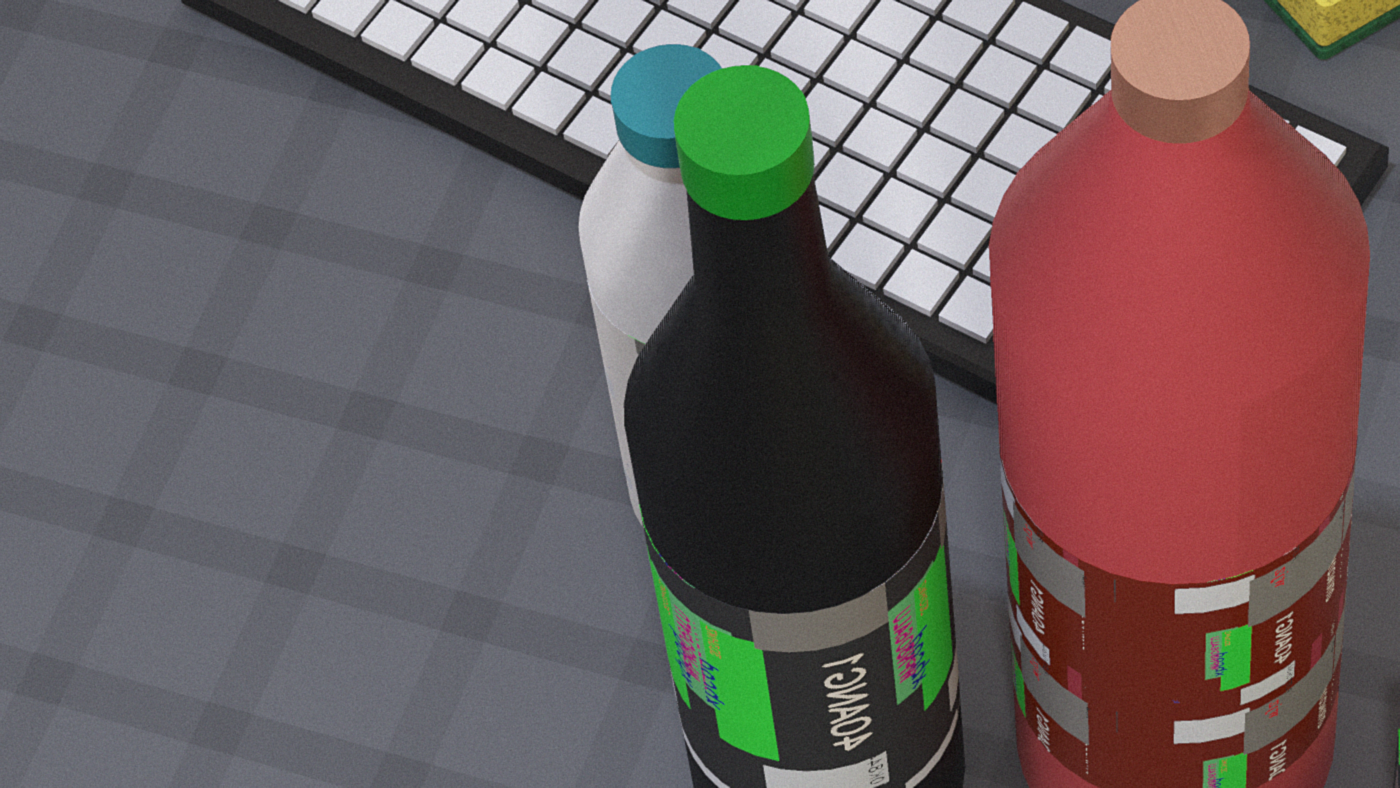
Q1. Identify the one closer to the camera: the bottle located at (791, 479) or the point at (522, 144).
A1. The bottle located at (791, 479)

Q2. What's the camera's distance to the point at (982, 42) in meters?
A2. Roughly 1.32 metres

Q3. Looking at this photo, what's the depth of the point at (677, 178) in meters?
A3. Roughly 1.11 metres

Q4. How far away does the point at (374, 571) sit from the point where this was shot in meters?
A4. Roughly 1.25 metres

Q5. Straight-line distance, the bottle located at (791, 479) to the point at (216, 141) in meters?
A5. Roughly 0.38 metres

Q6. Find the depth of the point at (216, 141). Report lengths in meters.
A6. Roughly 1.34 metres

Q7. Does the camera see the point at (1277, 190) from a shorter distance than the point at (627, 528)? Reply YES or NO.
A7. YES

